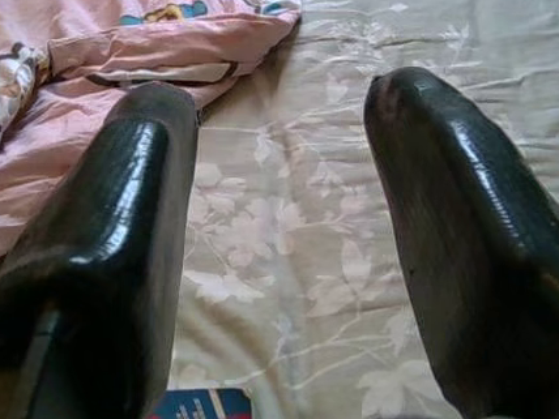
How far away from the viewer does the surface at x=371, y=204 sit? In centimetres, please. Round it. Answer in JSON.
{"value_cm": 34}
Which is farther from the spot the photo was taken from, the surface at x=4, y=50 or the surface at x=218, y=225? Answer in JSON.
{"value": "surface at x=4, y=50"}
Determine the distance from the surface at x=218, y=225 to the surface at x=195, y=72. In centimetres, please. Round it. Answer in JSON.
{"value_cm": 12}
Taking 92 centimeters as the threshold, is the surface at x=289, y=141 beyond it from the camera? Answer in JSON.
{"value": false}
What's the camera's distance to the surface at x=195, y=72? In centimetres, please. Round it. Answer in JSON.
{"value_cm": 38}
